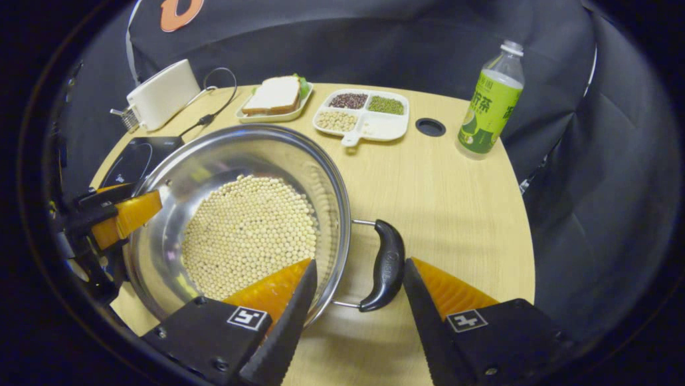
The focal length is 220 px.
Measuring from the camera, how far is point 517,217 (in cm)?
21.3

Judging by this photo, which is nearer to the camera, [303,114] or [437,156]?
[437,156]

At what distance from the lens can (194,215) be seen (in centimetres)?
25.0

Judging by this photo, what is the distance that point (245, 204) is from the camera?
260 millimetres

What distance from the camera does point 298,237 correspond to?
0.763 feet

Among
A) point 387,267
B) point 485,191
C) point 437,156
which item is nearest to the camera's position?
point 387,267

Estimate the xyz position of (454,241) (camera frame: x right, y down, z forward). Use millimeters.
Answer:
(123, 64, 212)

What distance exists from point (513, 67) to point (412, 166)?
21.1 cm

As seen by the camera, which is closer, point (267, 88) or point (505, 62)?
point (505, 62)

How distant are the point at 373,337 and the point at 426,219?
0.16 metres

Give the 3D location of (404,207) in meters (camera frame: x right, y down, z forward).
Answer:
(0.073, 0.020, 0.248)

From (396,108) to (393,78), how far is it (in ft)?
0.81

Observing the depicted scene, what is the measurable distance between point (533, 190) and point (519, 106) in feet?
1.39

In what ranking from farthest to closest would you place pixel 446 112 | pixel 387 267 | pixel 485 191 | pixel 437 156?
pixel 446 112
pixel 437 156
pixel 485 191
pixel 387 267

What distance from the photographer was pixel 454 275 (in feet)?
0.62

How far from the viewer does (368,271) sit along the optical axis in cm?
20.6

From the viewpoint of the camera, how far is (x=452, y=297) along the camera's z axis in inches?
3.47

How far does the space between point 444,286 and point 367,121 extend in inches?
12.45

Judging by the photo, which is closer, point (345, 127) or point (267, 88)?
point (345, 127)

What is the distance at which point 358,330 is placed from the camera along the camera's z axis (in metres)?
0.17

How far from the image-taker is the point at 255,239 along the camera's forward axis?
233mm

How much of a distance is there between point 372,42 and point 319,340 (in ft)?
2.22

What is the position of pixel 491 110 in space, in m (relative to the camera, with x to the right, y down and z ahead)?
(0.185, -0.114, 0.201)
